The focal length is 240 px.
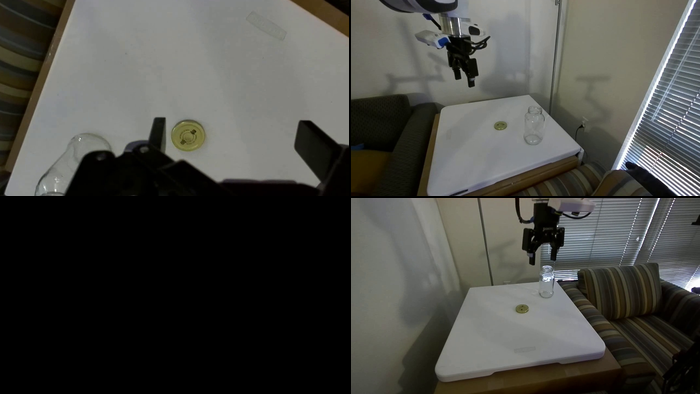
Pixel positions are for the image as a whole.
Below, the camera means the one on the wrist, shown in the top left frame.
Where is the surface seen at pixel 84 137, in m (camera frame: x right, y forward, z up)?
(-0.165, 0.456, -0.074)

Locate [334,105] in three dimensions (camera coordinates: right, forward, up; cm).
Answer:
(31.1, 45.2, -1.5)

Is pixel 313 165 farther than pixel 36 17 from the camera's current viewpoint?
No

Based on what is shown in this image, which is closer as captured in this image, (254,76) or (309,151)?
(309,151)

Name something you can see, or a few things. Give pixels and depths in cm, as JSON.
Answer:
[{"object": "lid", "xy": [188, 135], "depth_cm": 46.2}, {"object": "jar", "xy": [58, 174], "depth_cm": 34.8}]

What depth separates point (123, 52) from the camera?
1.371 ft

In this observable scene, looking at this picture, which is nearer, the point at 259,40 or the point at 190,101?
the point at 259,40

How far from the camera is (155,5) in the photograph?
393 mm

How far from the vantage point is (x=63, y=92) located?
1.461ft

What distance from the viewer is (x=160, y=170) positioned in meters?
0.093

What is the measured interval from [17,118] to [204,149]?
15.55 inches

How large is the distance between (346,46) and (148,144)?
45.3 centimetres

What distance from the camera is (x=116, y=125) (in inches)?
18.44

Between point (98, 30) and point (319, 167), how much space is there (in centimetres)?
37.5

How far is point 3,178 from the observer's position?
0.582 m

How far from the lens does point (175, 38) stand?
0.409m

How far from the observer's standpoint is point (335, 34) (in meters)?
0.409

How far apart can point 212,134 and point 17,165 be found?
39.8 centimetres
